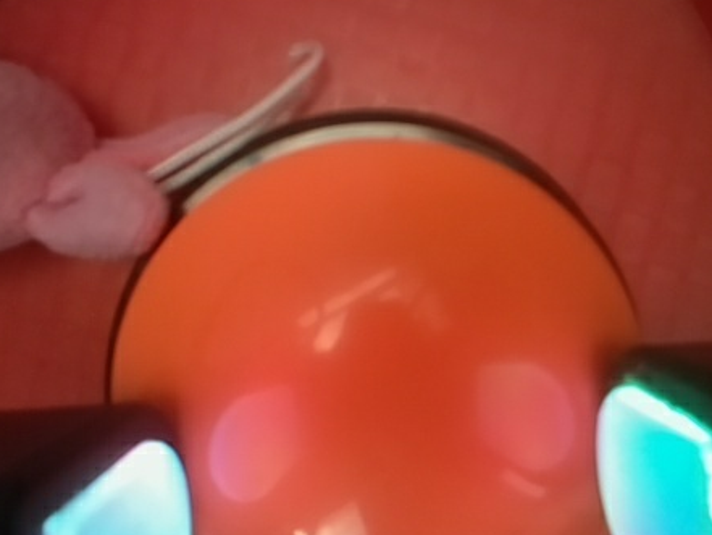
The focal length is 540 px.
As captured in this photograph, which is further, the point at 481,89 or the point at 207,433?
the point at 481,89

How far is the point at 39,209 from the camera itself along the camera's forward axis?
3.02 inches

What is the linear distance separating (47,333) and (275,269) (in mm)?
57

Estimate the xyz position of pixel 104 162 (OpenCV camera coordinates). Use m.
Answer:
(-0.036, -0.015, 0.076)

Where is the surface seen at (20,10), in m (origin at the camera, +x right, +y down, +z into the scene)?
(-0.063, -0.048, 0.096)

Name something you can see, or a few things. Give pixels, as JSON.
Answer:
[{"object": "orange button", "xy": [370, 380]}]

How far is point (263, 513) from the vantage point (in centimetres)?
6.7

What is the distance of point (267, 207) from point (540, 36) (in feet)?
0.223

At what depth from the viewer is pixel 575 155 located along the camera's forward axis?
3.91 inches

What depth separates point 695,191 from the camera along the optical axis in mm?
100

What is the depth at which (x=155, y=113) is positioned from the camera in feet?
0.319

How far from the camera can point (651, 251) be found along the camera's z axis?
0.100 meters

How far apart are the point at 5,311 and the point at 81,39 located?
52 millimetres

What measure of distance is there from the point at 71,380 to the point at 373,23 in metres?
0.086

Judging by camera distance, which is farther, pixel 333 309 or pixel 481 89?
pixel 481 89

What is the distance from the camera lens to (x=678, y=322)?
101 mm

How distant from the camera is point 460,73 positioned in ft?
0.322
